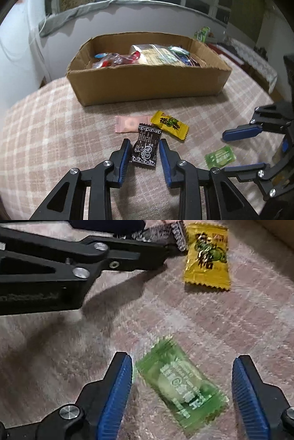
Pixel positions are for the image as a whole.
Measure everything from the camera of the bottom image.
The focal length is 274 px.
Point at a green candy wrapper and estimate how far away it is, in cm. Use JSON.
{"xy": [183, 388], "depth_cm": 12.5}
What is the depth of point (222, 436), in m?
0.114
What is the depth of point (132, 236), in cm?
19.1
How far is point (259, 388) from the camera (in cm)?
9.0
